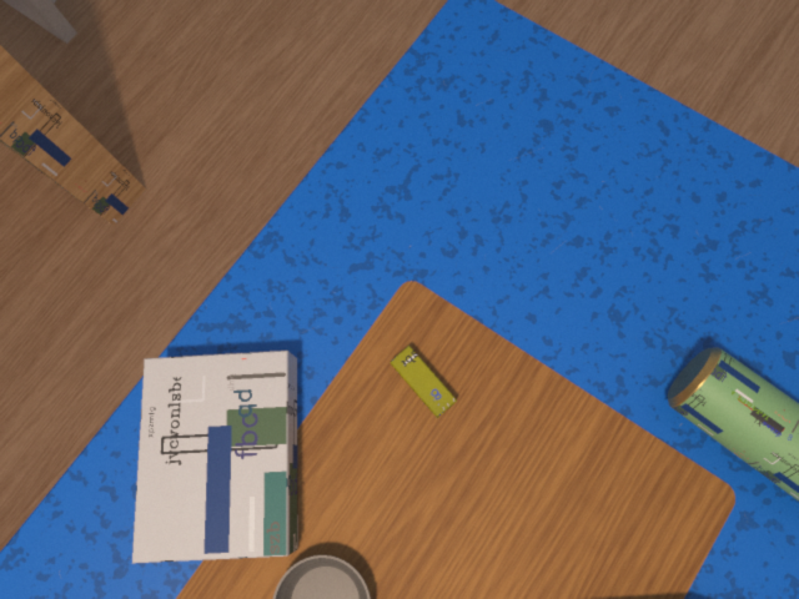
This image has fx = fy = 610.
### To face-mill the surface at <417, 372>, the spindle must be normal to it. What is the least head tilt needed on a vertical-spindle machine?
0°

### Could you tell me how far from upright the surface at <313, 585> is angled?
90°

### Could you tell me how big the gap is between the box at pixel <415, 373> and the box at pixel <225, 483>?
7.2 cm

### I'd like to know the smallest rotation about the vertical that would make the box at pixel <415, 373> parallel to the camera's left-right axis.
50°

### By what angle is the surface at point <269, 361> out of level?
0°

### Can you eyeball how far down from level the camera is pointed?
75°

